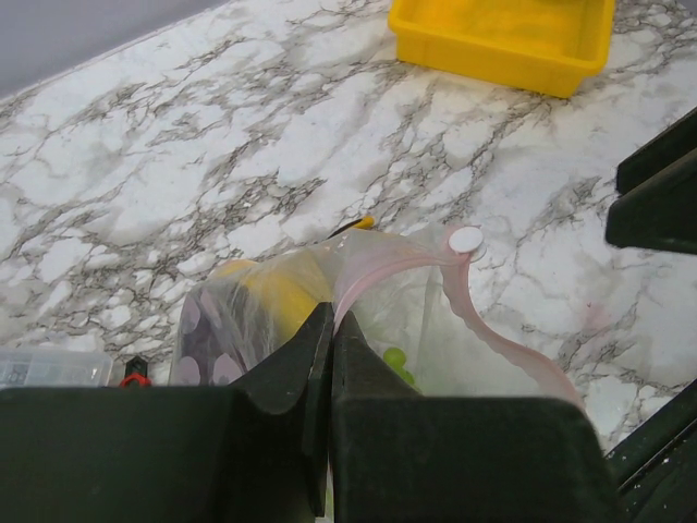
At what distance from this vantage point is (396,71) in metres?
0.539

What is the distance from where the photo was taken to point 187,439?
31 millimetres

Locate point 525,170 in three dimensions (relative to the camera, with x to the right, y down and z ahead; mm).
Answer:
(197, -109, 480)

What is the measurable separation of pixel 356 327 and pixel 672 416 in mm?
407

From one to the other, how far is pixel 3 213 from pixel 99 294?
0.533 feet

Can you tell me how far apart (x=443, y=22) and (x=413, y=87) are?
122 mm

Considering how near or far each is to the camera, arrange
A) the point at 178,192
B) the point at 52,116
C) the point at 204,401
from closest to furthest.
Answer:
1. the point at 204,401
2. the point at 178,192
3. the point at 52,116

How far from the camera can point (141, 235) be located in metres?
0.457

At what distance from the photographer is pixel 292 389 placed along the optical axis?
3.05 inches

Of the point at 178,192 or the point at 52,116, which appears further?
the point at 52,116

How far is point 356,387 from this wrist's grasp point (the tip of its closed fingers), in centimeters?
7.1

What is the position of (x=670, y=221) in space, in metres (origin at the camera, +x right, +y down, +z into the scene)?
(0.088, -0.012, 0.116)

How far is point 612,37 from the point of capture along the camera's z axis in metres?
0.556

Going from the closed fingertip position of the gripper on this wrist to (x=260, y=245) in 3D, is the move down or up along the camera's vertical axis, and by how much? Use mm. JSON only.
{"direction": "up", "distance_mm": 41}

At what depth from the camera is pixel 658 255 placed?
0.439 meters

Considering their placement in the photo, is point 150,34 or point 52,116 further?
point 150,34

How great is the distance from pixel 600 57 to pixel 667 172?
44.3 centimetres

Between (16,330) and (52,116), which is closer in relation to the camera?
(16,330)

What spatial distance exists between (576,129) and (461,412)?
22.17 inches

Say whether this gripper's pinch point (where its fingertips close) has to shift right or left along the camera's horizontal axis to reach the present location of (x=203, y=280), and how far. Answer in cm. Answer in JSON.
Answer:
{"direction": "left", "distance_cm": 14.6}

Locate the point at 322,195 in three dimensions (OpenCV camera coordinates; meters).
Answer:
(-0.031, -0.078, 0.472)

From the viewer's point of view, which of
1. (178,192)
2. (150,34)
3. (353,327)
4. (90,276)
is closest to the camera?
(353,327)

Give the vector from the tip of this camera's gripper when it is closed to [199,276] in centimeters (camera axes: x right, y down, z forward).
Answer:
(-15.0, -0.9, 29.0)

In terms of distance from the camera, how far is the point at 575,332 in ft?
1.346

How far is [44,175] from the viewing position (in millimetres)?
489

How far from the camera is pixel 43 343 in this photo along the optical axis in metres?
0.415

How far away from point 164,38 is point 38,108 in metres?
0.182
